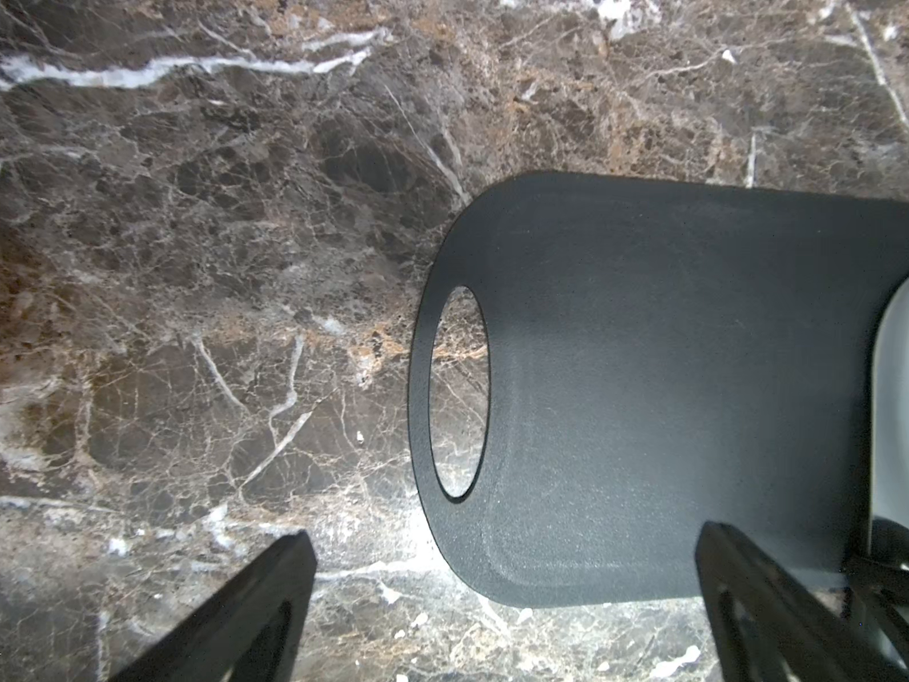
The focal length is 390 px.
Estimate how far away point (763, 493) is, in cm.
21.8
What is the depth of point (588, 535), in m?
0.21
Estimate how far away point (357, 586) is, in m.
0.19
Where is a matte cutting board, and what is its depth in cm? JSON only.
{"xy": [683, 308], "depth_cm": 20.7}
